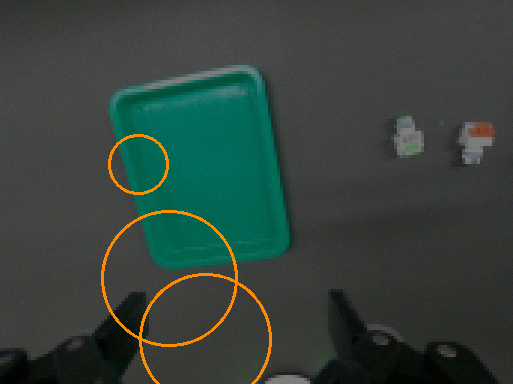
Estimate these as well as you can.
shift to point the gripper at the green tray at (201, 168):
Left by 0.093 m, up by 0.076 m.
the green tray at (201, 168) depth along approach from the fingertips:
0.399 m.
